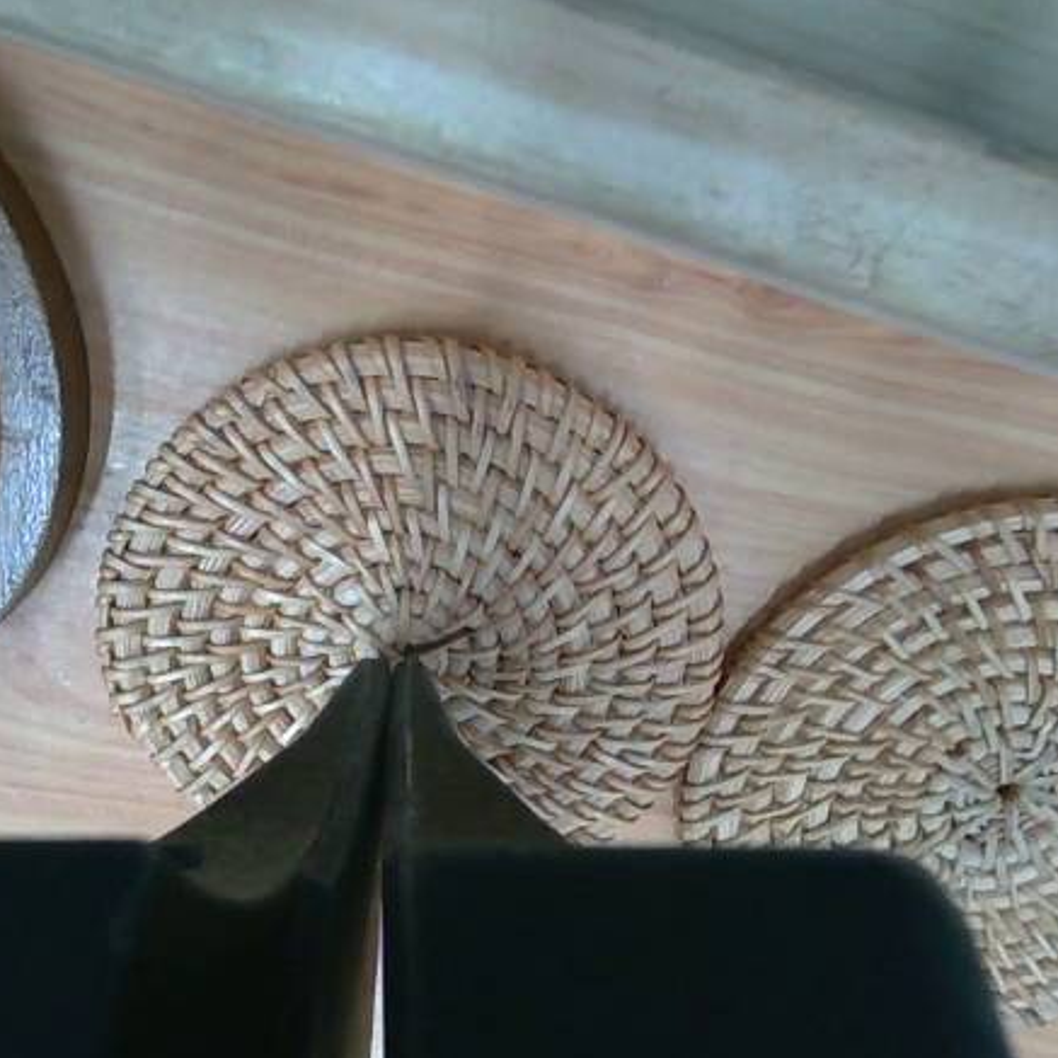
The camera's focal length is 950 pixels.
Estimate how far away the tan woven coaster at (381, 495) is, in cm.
14.8
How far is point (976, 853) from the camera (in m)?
0.17
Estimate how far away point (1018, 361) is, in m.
0.09
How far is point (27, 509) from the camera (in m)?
0.14
